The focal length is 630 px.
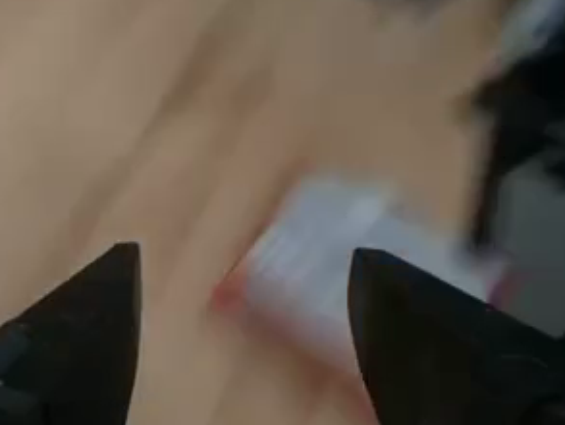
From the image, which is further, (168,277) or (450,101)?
(450,101)

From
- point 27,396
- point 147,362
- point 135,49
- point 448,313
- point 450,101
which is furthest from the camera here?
point 450,101

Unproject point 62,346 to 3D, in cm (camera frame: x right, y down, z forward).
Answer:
(-2.4, 1.5, 6.7)

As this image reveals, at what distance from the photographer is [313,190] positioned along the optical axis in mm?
357

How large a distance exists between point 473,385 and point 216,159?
290mm

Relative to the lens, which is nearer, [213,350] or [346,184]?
[213,350]

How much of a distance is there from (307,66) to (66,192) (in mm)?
181

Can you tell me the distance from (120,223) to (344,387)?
0.141 metres

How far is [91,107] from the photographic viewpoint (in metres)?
0.333

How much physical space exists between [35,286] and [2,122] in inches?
3.57

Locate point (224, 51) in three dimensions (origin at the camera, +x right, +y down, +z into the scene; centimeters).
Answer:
(-3.7, -10.1, 38.6)

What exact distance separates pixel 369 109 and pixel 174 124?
0.134 m

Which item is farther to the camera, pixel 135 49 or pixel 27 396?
pixel 135 49

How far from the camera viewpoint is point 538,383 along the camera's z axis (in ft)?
0.218

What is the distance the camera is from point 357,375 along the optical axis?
0.336 metres

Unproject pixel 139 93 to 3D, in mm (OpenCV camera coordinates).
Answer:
(-83, -68, 349)

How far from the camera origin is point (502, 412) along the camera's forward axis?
69 mm

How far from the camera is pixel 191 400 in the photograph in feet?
0.973

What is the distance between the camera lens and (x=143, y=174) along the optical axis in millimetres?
331

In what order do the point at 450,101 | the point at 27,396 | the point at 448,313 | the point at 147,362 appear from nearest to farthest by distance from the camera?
the point at 27,396, the point at 448,313, the point at 147,362, the point at 450,101

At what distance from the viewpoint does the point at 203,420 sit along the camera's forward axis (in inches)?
11.63

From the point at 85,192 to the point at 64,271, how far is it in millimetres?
44

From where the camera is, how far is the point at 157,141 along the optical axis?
34.1 centimetres
